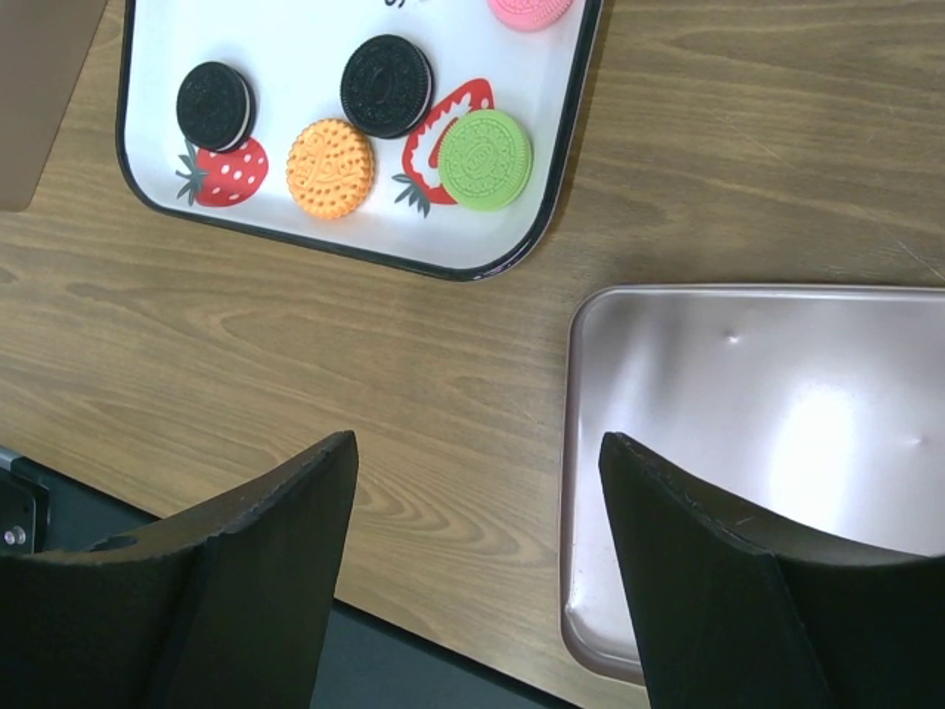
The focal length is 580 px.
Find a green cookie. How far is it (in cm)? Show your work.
Pixel: (488, 148)
Edge pixels: (485, 110), (485, 210)
Apparent size = 210 - 110 = 100 px
Physical size ~ 4.5 cm
Depth = focal length * physical size / apparent size = 580 * 4.5 / 100 = 26.1 cm
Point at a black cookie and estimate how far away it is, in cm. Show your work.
Pixel: (389, 74)
Edge pixels: (387, 36), (387, 138)
Apparent size = 138 - 36 = 102 px
Physical size ~ 4.7 cm
Depth = focal length * physical size / apparent size = 580 * 4.7 / 102 = 26.7 cm
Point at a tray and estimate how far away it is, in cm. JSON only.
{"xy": [290, 48], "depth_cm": 30.3}
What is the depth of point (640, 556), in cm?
11.9
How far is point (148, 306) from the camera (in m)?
0.363
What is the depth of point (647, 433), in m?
0.263
